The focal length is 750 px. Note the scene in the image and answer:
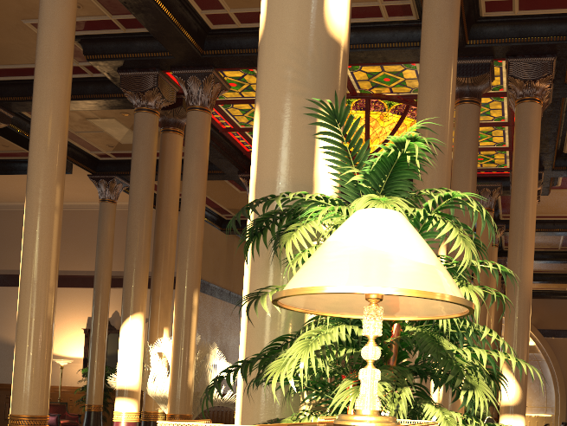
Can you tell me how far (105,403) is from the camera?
1939 centimetres

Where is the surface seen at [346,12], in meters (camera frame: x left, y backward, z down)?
(-0.24, -3.14, -0.75)

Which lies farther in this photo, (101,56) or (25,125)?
(25,125)

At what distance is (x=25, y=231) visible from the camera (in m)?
8.10

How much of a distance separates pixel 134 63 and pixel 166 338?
159 inches

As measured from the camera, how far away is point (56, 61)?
848cm

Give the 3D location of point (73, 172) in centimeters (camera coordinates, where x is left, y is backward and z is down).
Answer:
(490, -1920, -82)

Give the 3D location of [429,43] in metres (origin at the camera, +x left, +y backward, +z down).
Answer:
(-1.32, -7.29, -1.52)

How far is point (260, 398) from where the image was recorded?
2.71 metres

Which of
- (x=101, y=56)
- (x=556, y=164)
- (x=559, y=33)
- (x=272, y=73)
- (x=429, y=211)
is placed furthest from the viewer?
(x=556, y=164)

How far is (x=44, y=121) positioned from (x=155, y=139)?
12.5 ft

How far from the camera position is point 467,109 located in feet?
34.7

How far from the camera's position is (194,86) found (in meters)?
11.9

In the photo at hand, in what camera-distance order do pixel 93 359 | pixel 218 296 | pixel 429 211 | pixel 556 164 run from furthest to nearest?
pixel 218 296
pixel 93 359
pixel 556 164
pixel 429 211

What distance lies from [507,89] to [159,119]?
5538 mm

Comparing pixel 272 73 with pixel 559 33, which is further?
pixel 559 33

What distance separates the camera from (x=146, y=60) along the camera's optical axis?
11762 millimetres

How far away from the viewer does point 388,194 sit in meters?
2.45

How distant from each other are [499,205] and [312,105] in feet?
53.4

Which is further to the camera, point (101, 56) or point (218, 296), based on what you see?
point (218, 296)

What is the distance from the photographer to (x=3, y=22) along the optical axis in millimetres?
11849

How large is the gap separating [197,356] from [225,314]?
1065cm

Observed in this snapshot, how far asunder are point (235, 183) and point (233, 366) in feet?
53.1
